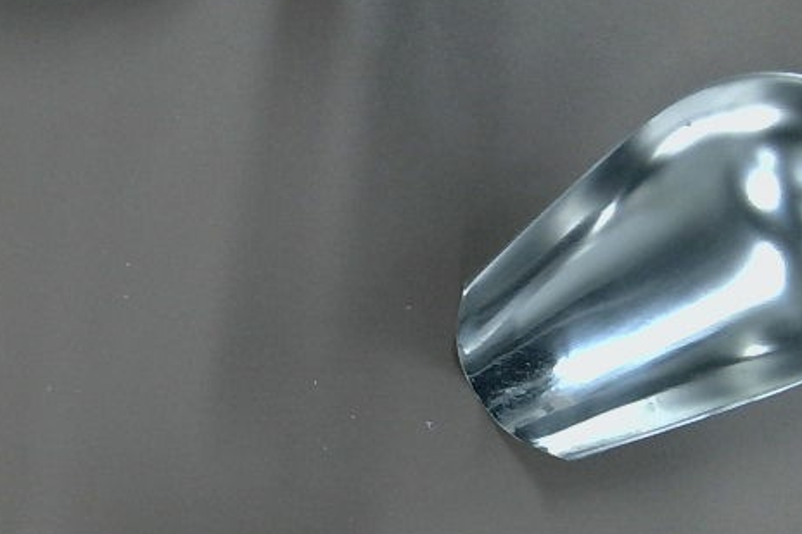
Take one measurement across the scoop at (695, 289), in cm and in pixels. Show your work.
Actual span ≈ 9.9 cm
Edges: (636, 132), (738, 404)
Span in the image = √((738 − 636)² + (404 − 132)²) = 290 px
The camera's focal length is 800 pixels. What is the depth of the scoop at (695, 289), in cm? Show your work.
Distance from the camera = focal length × actual span / span in the image = 800 × 9.9 / 290 = 27.3 cm
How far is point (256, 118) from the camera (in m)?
0.30
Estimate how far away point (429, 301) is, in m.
0.29
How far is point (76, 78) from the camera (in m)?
0.30
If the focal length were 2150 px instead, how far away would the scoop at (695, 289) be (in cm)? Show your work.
Distance from the camera = focal length × actual span / span in the image = 2150 × 9.9 / 290 = 73.4 cm
